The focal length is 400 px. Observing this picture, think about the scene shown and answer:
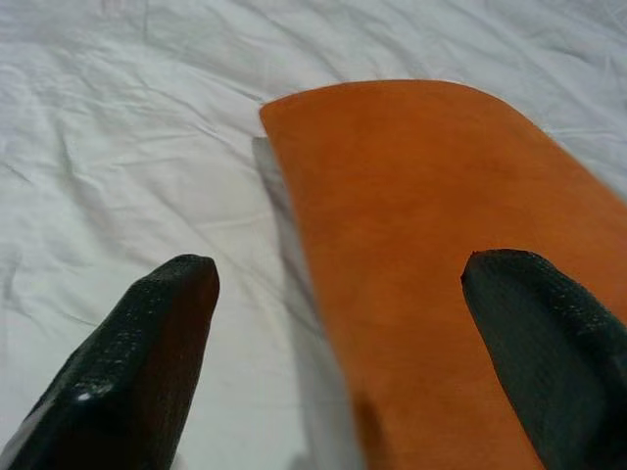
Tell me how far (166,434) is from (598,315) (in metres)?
0.076

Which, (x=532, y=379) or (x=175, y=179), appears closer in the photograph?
(x=532, y=379)

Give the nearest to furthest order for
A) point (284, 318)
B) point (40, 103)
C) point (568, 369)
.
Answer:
point (568, 369) < point (284, 318) < point (40, 103)

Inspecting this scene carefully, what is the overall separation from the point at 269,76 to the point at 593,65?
229 millimetres

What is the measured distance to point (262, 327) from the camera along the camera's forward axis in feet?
0.541

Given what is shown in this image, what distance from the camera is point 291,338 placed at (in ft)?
0.533

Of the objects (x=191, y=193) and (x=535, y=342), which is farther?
(x=191, y=193)

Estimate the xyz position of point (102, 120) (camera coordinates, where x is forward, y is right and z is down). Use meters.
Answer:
(0.231, -0.127, -0.066)

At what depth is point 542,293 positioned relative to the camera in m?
0.072

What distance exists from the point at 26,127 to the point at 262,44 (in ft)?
0.521

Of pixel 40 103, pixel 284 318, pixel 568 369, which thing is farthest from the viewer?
pixel 40 103

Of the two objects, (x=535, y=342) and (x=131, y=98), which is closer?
(x=535, y=342)

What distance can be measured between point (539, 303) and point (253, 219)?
0.481ft

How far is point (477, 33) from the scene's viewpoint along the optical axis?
0.986 ft

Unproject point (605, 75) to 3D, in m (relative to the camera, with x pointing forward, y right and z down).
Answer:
(0.273, 0.201, -0.110)

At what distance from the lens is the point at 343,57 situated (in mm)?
280

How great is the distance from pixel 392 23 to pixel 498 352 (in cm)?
29.1

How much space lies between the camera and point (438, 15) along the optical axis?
0.313m

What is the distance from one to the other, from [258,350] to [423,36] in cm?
26.2

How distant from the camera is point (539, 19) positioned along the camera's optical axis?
31.3cm

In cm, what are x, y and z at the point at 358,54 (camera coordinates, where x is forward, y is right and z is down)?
(28.2, 2.9, -12.8)

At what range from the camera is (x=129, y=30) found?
28.3cm

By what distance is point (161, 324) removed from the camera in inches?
2.58
